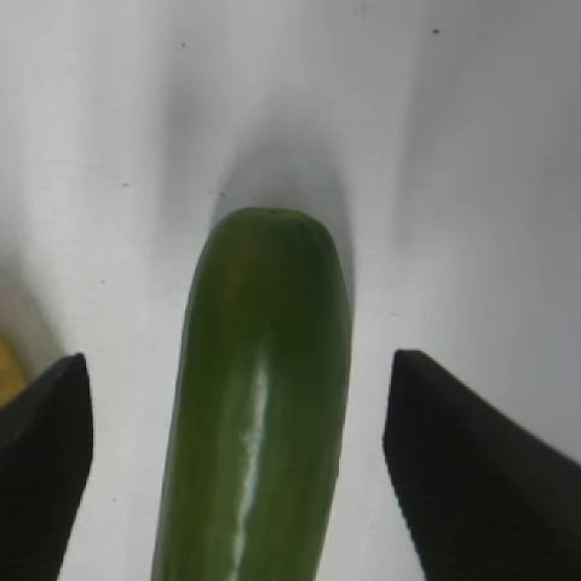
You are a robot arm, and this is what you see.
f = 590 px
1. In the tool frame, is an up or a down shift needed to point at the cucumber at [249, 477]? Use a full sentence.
For pointing at the cucumber at [249, 477], the required vertical shift in the end effector's frame is down.
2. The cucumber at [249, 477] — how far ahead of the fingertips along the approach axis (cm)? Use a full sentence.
Projected onto the approach axis, the distance from the fingertips to the cucumber at [249, 477] comes to 1 cm.
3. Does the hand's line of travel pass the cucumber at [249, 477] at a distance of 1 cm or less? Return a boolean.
False
